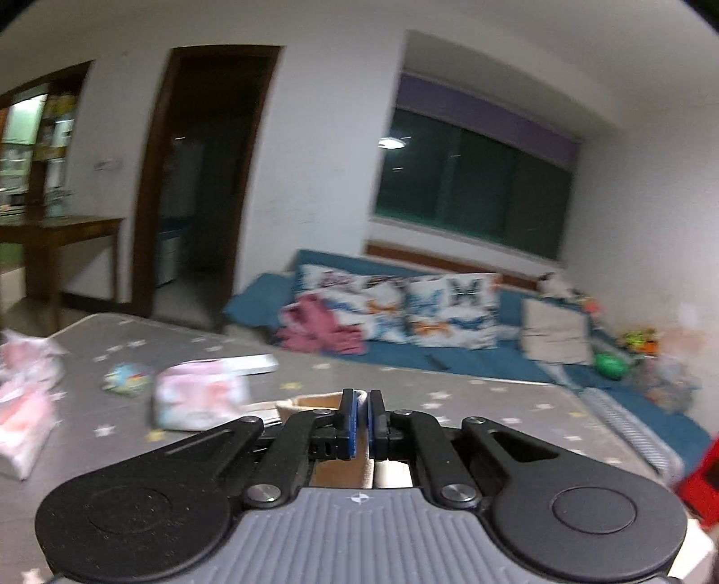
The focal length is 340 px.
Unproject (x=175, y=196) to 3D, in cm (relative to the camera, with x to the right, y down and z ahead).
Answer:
(-221.4, -143.1, 334.9)

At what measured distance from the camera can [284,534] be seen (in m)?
0.048

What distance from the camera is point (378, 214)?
2.704 meters

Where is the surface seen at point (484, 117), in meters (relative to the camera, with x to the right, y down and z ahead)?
(1.125, -1.826, 2.517)

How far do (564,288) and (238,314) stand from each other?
2.315 metres

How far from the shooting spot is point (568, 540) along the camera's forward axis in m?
0.039

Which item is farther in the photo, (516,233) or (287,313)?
(516,233)

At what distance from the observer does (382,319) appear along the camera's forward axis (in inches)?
73.55

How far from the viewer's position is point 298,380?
1.917 ft

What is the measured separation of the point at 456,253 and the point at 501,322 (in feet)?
2.538

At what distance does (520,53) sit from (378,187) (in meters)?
1.692

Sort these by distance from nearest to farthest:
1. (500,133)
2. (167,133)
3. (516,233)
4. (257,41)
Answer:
1. (257,41)
2. (167,133)
3. (500,133)
4. (516,233)

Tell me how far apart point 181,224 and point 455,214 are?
9.110ft

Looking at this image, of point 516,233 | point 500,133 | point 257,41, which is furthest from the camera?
point 516,233

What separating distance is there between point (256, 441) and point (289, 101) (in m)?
2.243

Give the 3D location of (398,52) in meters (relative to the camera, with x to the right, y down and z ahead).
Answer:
(0.250, -1.790, 1.727)

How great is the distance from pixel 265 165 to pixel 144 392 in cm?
184.4

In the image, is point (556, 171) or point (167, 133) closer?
point (167, 133)

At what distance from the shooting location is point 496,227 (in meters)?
2.881

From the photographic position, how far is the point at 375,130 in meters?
1.913

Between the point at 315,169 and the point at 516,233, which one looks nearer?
the point at 315,169

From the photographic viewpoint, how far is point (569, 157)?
8.770 ft

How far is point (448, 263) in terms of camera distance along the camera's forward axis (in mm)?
2540
